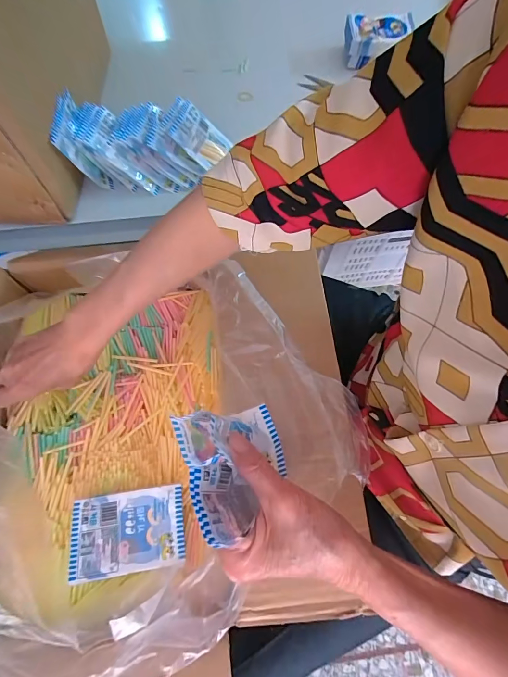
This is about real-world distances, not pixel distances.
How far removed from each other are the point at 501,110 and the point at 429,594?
0.291 metres

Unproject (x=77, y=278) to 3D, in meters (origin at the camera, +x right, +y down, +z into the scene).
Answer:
(-0.231, -0.078, 0.442)

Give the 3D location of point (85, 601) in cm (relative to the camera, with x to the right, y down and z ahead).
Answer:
(-15.5, 24.2, 31.0)

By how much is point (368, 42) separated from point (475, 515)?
709mm

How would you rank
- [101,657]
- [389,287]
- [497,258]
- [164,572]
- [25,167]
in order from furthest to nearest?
[389,287] > [25,167] > [164,572] > [101,657] > [497,258]

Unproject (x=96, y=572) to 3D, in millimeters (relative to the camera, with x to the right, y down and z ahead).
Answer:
(-144, 216, 311)

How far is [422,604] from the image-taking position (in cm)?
22.4

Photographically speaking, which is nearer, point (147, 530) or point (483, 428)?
point (483, 428)

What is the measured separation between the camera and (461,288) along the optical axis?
0.225 meters

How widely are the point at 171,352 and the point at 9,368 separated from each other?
177mm

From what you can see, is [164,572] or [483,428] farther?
[164,572]

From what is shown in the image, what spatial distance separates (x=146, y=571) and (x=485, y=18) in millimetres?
448

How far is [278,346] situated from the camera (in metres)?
0.375

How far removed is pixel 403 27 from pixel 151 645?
895 mm

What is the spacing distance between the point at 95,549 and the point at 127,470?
0.074m

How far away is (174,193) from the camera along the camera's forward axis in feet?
1.583

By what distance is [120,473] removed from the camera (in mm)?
361

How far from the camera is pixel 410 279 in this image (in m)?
0.259

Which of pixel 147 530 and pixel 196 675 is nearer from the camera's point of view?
pixel 196 675

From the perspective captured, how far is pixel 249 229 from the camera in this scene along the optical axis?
11.27 inches

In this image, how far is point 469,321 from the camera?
223mm

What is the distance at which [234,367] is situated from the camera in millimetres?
363

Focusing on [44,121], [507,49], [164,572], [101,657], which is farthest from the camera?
[44,121]
